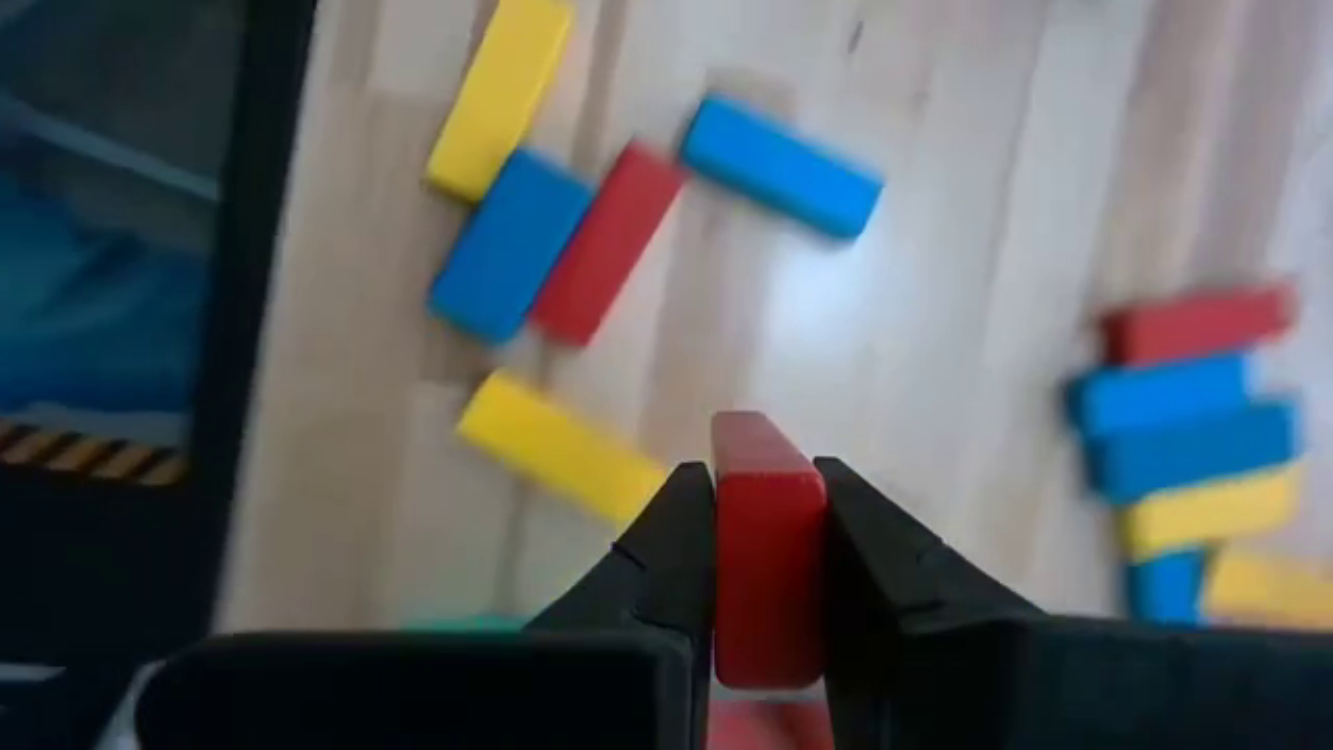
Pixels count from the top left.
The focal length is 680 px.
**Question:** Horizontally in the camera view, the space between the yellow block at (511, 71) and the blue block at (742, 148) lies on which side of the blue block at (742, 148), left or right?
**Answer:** Left

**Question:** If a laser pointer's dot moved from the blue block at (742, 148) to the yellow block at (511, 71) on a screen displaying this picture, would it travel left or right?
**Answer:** Left

